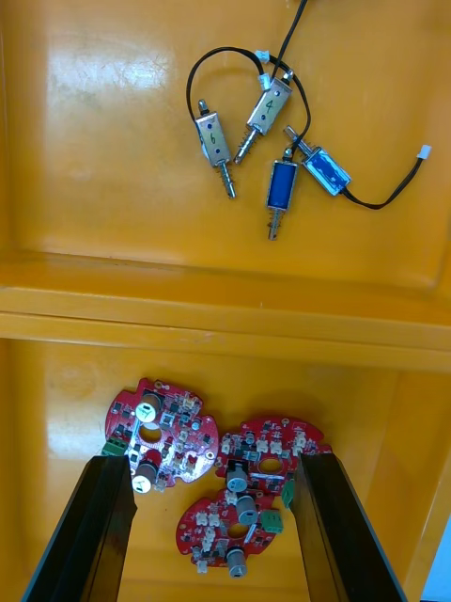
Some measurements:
Prompt: What distance separates the spot at [47, 92] from the camera? Tell me briefly.
Response: Roughly 0.228 m.

Prompt: distance camera the spot at [429, 194]
Tell me briefly.
Response: Around 0.248 m.

Prompt: How far away from the viewer does the spot at [160, 582] sit? Tell me briefly.
Response: Roughly 0.346 m from the viewpoint.

Prompt: Depth ordering question: the spot at [44, 318] in front of the spot at [55, 507] relative to the camera? Return a boolean.
Response: true

Prompt: Along the viewing direction, how far away is the spot at [91, 205]? Tell me briefly.
Response: Depth: 0.249 m.

Prompt: Estimate the camera's range to the spot at [327, 29]. Tell me briefly.
Response: Close to 0.219 m.

Prompt: If you measured straight from the spot at [47, 92] to the spot at [429, 194] with a ruler, what would you get? Tell me briefly.
Response: Around 0.258 m.

